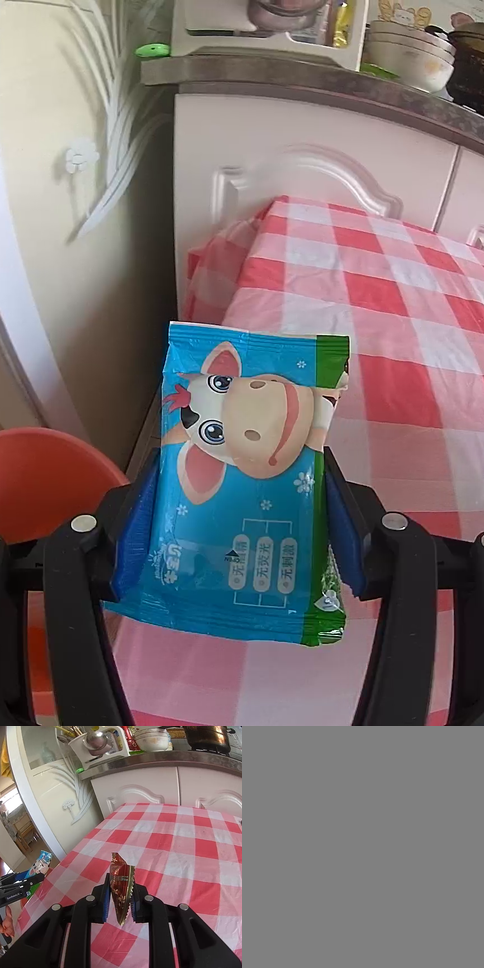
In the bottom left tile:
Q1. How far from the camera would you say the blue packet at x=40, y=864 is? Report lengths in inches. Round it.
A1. Somewhere near 8 in.

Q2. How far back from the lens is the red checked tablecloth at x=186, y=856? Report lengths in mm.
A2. 201 mm or so.

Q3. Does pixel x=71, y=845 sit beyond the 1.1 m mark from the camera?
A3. No

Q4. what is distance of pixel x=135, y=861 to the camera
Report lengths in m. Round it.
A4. The camera is 0.23 m from pixel x=135, y=861.

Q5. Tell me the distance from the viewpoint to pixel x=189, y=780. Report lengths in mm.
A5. That's 288 mm.

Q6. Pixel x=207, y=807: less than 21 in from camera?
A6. Yes

